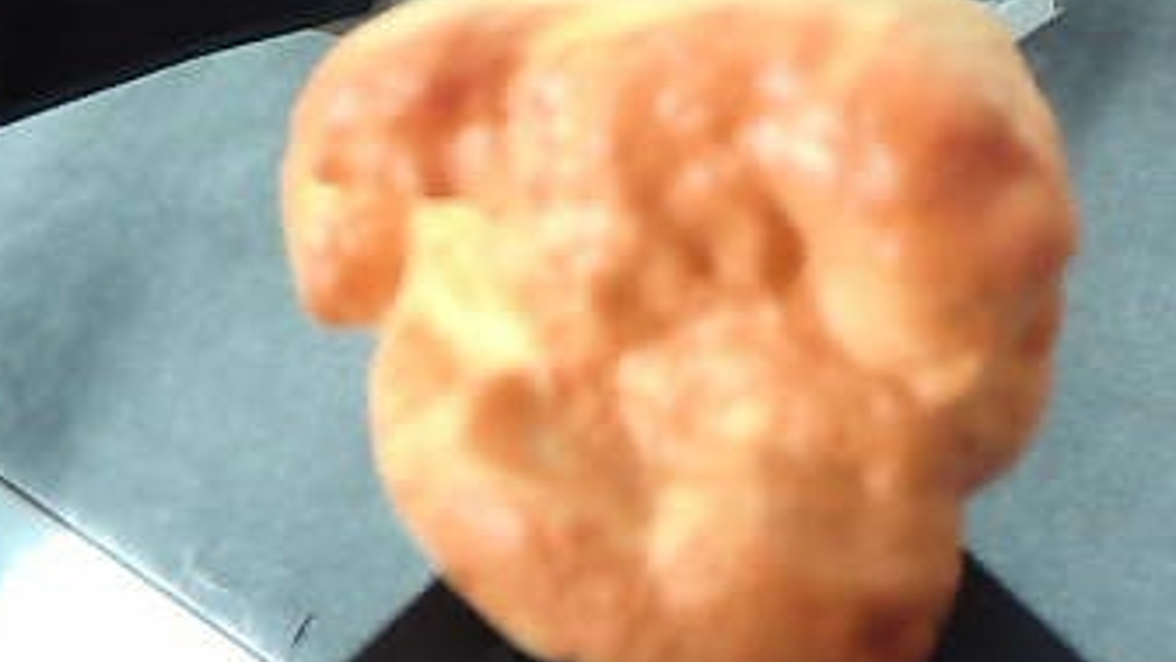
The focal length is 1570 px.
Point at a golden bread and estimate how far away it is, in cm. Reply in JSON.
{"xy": [698, 323], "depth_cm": 8.1}
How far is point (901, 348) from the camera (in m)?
0.078
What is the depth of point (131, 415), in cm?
52.8
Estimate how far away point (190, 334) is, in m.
0.531
